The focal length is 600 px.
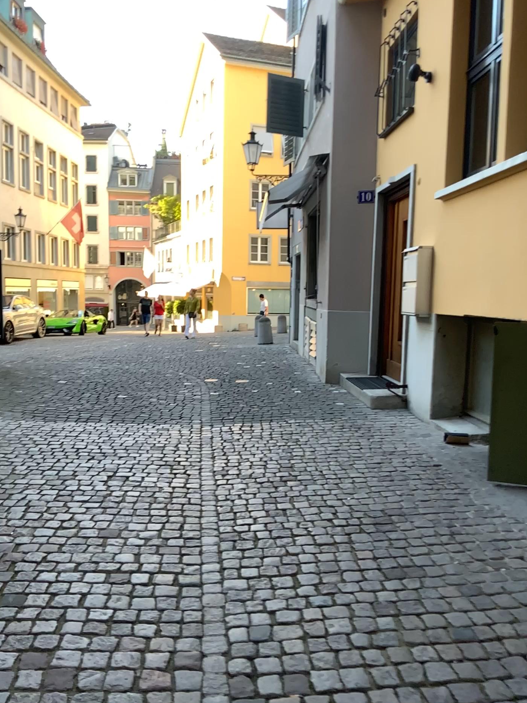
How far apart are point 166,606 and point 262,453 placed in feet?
7.73

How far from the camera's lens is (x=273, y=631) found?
226 cm

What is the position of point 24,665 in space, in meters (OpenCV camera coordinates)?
(-0.79, 1.04, 2.01)

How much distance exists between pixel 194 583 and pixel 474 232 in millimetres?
3277

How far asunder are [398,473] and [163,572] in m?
1.99

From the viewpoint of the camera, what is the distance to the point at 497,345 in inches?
153

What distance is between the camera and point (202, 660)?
6.87 feet

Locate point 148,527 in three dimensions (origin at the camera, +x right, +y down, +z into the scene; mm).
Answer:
(-610, 936, 3220)

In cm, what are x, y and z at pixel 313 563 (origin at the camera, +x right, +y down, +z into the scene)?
(23, 99, 281)

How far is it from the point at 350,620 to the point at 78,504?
5.96 feet

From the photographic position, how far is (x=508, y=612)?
93.4 inches

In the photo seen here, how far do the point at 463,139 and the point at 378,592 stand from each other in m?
3.48

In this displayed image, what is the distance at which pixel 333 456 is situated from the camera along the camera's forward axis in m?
4.62

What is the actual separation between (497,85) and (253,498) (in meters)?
3.29

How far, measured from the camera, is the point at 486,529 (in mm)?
3164

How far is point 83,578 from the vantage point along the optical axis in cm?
262

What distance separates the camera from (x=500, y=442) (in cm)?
387

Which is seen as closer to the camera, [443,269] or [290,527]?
[290,527]

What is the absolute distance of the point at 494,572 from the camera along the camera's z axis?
2.69 m
